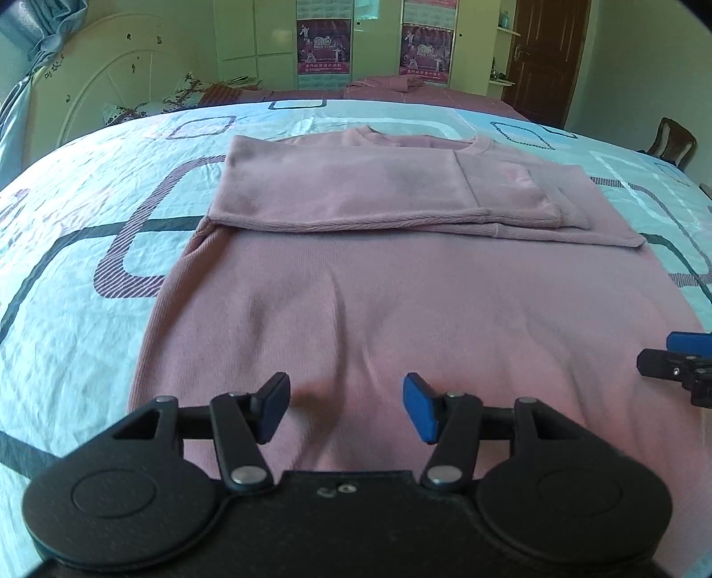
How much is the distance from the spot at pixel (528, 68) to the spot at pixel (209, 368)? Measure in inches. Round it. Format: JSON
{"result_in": 138}
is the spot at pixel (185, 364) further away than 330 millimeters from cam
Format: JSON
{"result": false}
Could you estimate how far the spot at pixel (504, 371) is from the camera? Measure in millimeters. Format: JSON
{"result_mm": 174}
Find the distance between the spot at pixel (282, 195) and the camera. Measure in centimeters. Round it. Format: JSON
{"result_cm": 29}
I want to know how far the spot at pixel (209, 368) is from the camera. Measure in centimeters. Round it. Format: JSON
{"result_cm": 17}
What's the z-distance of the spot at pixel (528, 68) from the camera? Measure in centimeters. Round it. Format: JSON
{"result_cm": 219}
